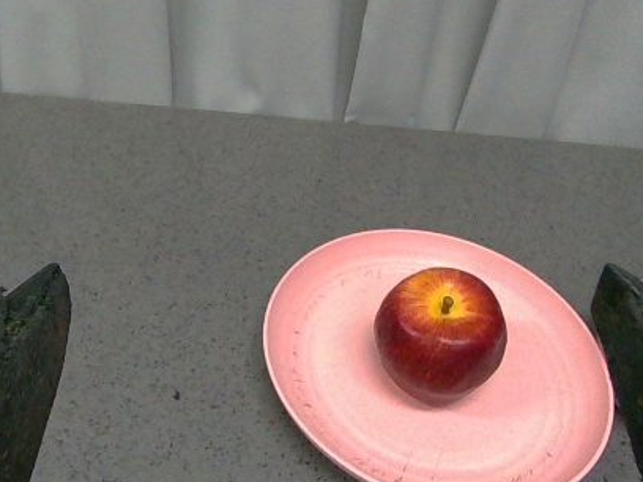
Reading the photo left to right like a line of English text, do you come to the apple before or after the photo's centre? after
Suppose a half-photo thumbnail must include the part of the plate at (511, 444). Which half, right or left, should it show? right
